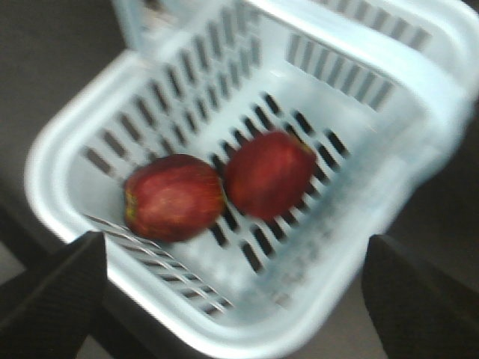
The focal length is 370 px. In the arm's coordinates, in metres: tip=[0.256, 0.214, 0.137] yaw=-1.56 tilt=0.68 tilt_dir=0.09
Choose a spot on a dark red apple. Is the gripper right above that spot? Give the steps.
Dark red apple: at (174, 197)
Where the gripper would land: (250, 276)
Offset right in the image: about -0.058 m
Offset up in the image: about 0.056 m
Image right, in the arm's axes = (cos(yaw), sin(yaw)) = (cos(-1.56), sin(-1.56)) = (0.011, -1.000)
Image up, in the arm's axes = (-sin(yaw), cos(yaw)) = (1.000, 0.011)
Move = offset right * image right + offset up * image up = -0.058 * (0.011, -1.000) + 0.056 * (1.000, 0.011) = (0.055, 0.059) m
Goal = tip + move = (0.256, 0.214) + (0.055, 0.059) = (0.311, 0.273) m
Length of the move = sqrt(0.055^2 + 0.059^2) = 0.081 m
Lined up (within 0.02 m)? 0.081 >= 0.02, so no
